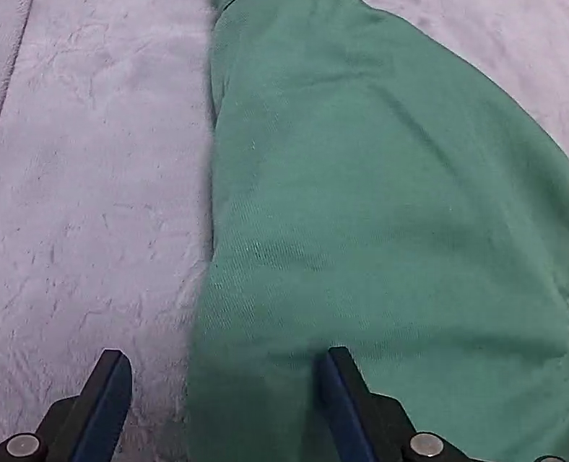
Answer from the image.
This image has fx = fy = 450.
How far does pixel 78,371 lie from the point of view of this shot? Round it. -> 5 inches
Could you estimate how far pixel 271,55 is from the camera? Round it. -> 5 inches
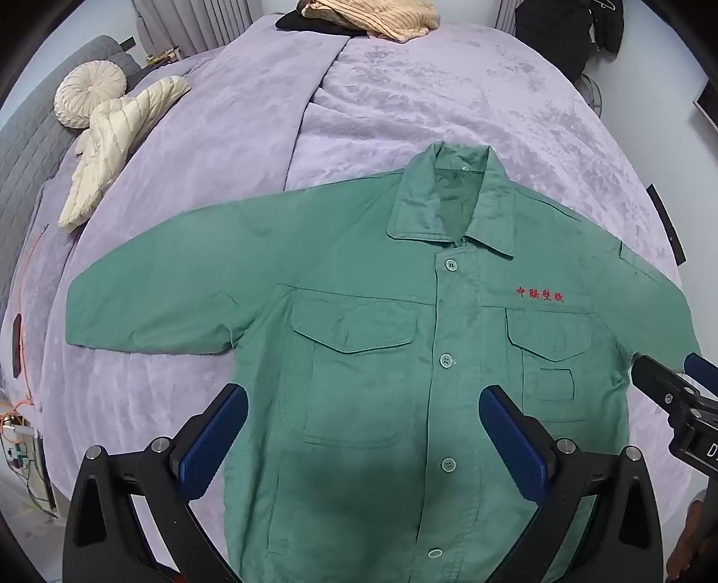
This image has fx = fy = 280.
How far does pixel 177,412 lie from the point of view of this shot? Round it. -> 11 inches
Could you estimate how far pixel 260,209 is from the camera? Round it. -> 14 inches
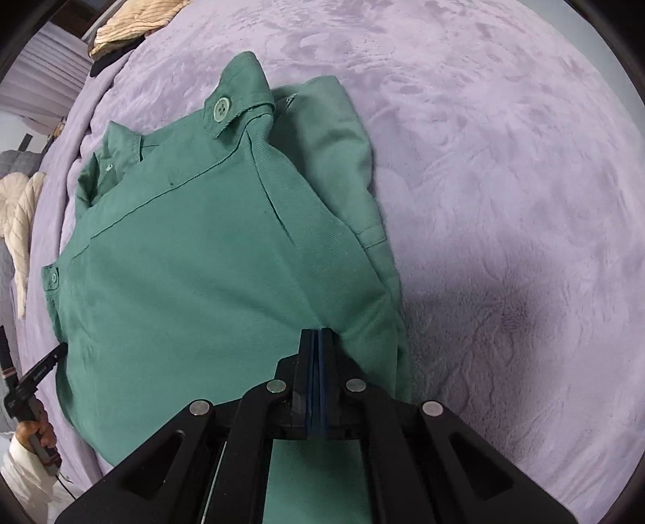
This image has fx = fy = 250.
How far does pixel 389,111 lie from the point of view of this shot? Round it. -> 4 inches
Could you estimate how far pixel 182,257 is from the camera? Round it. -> 5 inches
